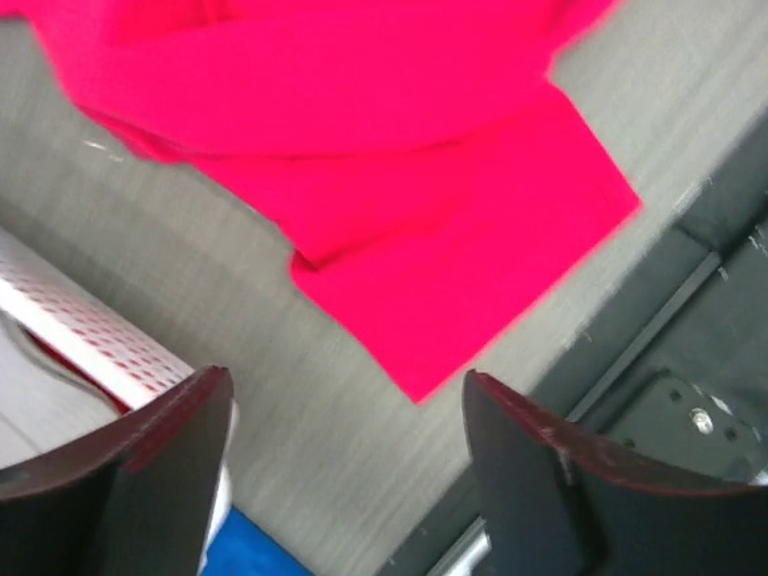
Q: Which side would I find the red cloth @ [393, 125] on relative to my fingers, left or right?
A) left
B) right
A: B
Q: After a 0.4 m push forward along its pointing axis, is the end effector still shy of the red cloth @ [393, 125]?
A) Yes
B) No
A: B
